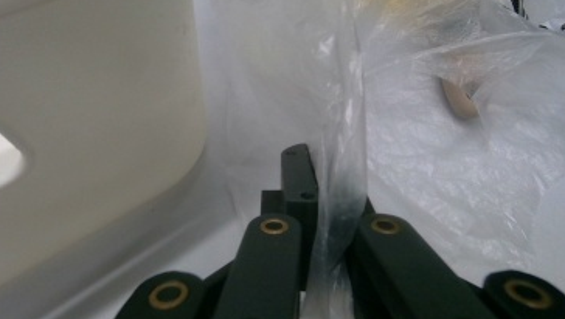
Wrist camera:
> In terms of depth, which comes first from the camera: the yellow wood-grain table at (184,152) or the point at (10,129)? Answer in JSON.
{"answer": null}
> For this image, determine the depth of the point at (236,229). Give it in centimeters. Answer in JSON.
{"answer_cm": 13.2}
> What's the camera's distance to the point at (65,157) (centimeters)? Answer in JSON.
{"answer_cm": 8.6}
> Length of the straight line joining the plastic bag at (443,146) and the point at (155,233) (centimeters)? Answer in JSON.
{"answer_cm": 13.1}
